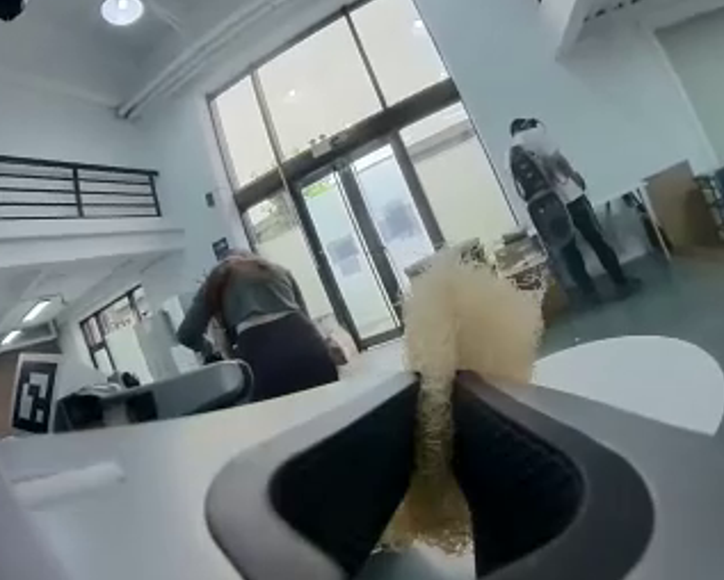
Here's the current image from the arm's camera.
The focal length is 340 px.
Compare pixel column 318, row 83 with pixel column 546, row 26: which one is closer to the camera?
Pixel column 546, row 26.
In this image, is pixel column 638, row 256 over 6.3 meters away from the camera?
No.
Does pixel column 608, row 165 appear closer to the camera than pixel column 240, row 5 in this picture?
Yes.
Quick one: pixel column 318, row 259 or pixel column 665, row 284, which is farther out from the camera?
Pixel column 318, row 259.
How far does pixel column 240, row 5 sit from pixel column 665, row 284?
Approximately 5.90 meters.
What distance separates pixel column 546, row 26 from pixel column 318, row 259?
Approximately 4.10 meters.
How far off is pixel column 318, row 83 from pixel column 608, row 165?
Approximately 3.98 meters.
